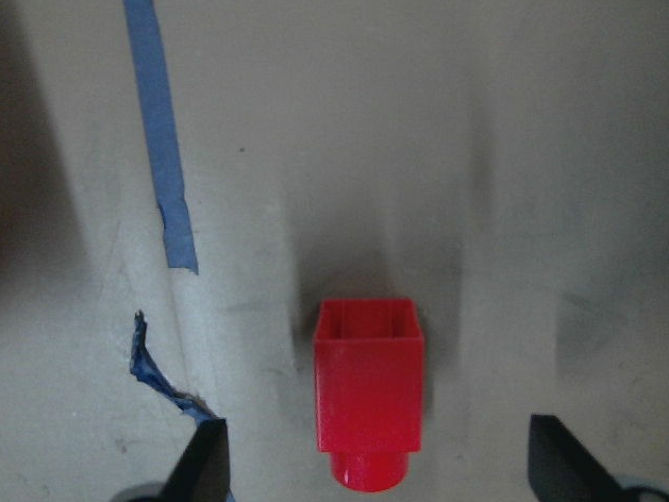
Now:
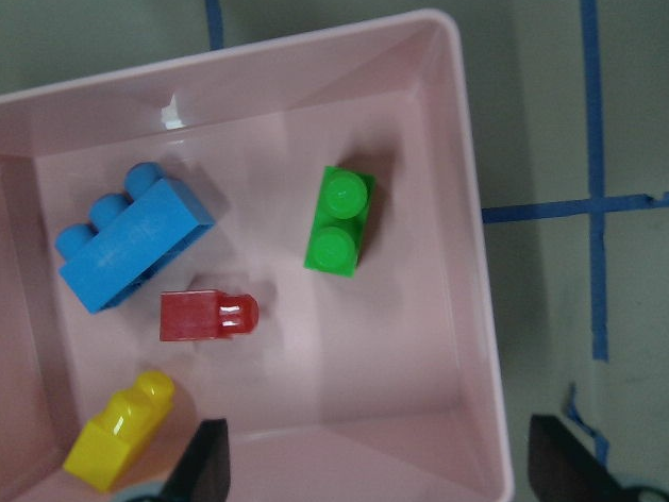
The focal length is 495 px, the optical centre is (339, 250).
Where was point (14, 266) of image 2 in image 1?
out of view
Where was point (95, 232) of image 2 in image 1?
out of view
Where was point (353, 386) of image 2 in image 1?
out of view
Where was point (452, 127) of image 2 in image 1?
out of view
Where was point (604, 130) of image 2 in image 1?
out of view
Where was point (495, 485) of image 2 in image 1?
out of view
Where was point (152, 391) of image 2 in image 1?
out of view
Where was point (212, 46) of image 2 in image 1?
out of view
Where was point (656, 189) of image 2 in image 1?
out of view
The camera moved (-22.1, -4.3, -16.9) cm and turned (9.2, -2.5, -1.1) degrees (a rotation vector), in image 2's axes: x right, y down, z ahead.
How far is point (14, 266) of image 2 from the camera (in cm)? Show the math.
Match in image 1: out of view, so can't triangulate
Depth ~ 35.6 cm
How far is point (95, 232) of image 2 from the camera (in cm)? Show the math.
Match in image 1: out of view, so can't triangulate
Depth ~ 33.4 cm
